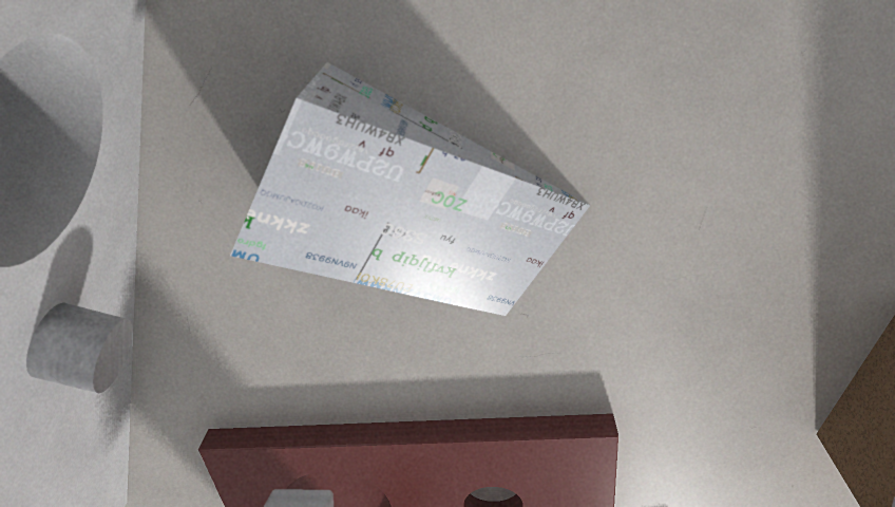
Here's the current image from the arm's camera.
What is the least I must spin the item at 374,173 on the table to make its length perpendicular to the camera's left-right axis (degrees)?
66

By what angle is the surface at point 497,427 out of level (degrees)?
90

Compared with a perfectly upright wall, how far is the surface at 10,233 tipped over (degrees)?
5

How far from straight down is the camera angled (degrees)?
32

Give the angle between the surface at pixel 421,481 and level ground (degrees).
0

